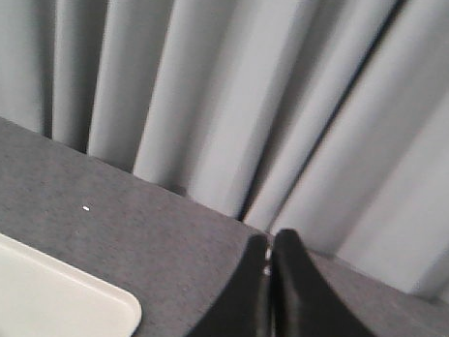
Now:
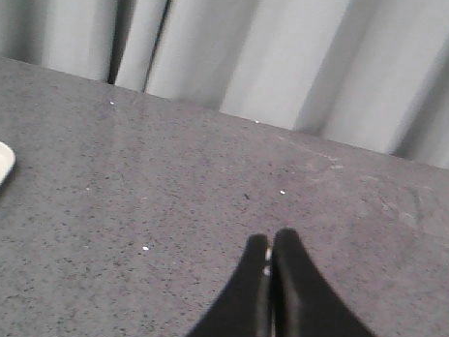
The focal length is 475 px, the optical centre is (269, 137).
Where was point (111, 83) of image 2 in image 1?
[238, 219]
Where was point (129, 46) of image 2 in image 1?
[258, 194]
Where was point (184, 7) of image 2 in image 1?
[313, 171]
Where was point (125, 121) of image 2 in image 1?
hidden
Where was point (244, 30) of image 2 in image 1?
[370, 191]
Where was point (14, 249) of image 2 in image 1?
out of view
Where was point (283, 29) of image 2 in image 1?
[410, 199]
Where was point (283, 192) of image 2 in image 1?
out of view
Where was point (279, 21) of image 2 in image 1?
[407, 191]
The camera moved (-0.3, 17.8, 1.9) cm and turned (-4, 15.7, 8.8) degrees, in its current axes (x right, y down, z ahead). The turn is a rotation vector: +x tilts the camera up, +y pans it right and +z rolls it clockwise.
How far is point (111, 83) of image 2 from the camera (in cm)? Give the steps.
In image 1: (238, 219)
Lens distortion: small
With the camera's turn undone = (238, 219) rotated by (4, -15.7, -8.8) degrees = (114, 203)
Parallax in y = 203 - 83 = 120 px
Pixels from centre = 203 - 137 = 66 px
Depth = (focal length * move down - pixels from centre * move ahead) / parallax = (475 * 17.8 - 66 * 1.9) / 120 = (8455 - 125.4) / 120 = 8329.6 / 120 = 69.4 cm
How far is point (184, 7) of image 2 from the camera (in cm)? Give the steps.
In image 1: (313, 171)
Lens distortion: small
With the camera's turn undone = (313, 171) rotated by (4, -15.7, -8.8) degrees = (184, 141)
Parallax in y = 141 - 7 = 134 px
Pixels from centre = 141 - 137 = 4 px
Depth = (focal length * move down - pixels from centre * move ahead) / parallax = (475 * 17.8 - 4 * 1.9) / 134 = (8455 - 7.6) / 134 = 8447.4 / 134 = 63.0 cm
